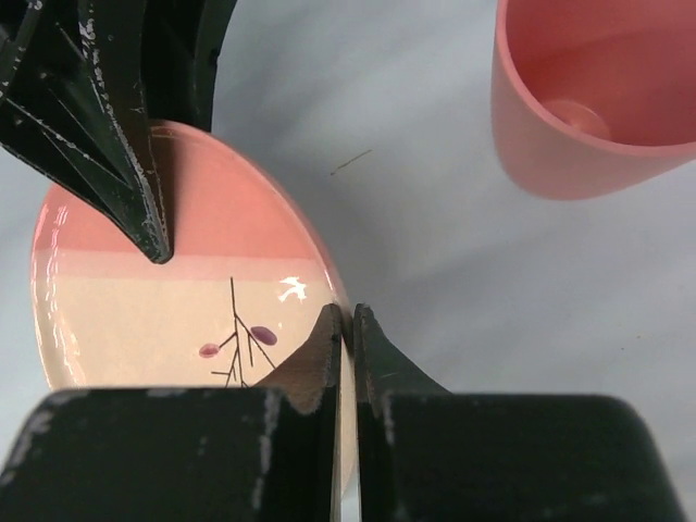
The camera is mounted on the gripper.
(1) How far from the camera would you say pixel (224, 74) is (cm)?
Solution: Somewhere near 24.6cm.
(2) Which has the larger distance to the camera, pixel (109, 281) or pixel (348, 336)?
Solution: That's pixel (109, 281).
(3) From where this photo was taken, how far away is pixel (622, 385) (cm)?
Solution: It's about 18.9cm away.
